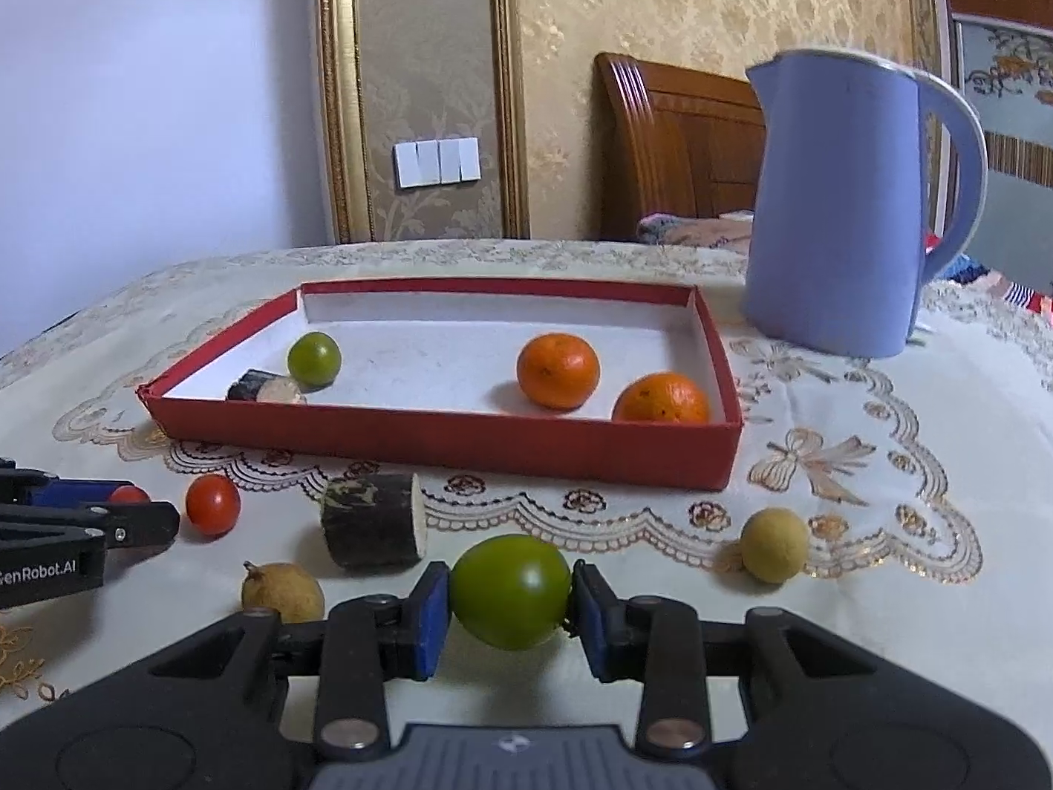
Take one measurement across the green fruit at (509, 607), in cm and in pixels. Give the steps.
True size ≈ 3.0 cm
Opposite edges: (509, 534), (509, 650)
Size in the image = 650 - 534 = 116 px
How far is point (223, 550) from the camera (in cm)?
21.3
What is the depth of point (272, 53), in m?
0.814
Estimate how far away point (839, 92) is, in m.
0.284
